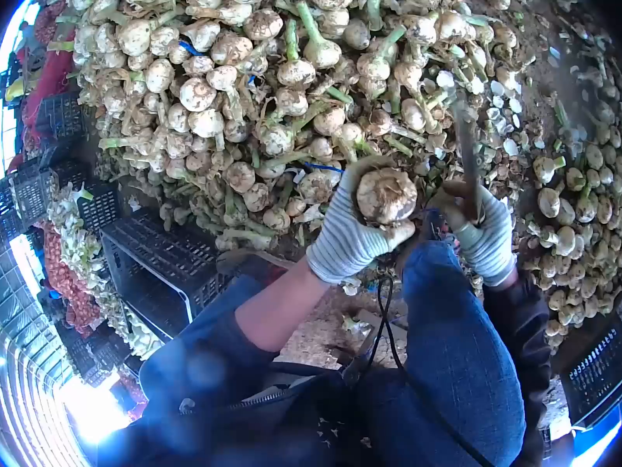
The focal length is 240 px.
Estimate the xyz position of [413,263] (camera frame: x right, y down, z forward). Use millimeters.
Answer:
(180, 51, 390)

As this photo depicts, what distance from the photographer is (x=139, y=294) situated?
2.301ft

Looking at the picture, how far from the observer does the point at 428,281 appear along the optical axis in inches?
12.90

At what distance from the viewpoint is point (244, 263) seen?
21.97 inches

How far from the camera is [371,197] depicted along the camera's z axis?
8.72 inches

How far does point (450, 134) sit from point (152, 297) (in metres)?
0.996

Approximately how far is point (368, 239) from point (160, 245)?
0.607m

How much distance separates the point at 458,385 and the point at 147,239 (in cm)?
77.5

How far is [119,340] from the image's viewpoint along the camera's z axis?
165.3 cm

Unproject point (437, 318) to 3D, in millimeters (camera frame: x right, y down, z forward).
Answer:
(159, 104, 255)

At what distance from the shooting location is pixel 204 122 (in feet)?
0.972

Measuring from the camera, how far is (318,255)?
0.258 m

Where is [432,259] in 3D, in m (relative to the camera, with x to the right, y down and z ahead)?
(0.200, 0.041, 0.356)

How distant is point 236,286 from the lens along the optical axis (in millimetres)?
537

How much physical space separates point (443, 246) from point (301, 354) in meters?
0.645

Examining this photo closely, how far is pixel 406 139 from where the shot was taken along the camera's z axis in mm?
413
